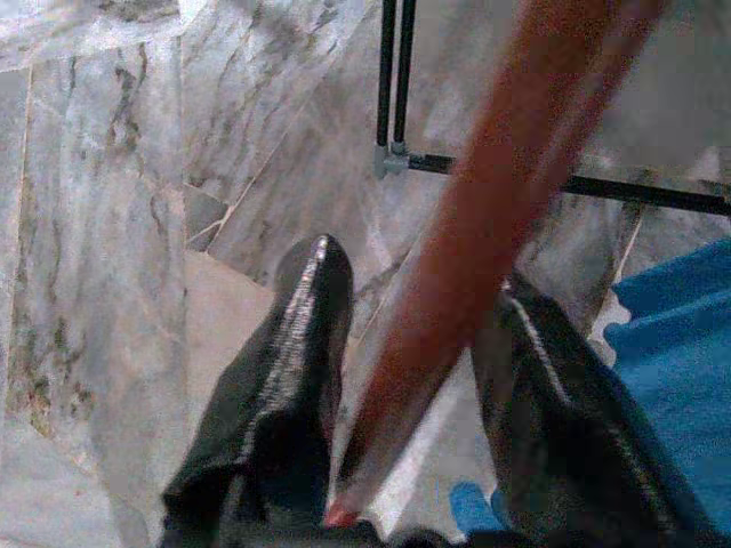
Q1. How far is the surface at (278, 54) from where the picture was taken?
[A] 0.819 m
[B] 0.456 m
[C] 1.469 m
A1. A

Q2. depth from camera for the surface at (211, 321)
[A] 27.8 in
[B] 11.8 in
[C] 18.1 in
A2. A

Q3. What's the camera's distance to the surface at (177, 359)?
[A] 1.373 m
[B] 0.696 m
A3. B

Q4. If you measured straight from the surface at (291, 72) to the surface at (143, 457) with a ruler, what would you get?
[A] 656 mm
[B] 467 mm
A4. A

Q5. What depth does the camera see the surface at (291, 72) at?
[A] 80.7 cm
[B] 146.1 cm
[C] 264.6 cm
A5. A

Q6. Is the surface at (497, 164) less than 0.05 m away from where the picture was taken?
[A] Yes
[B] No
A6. B

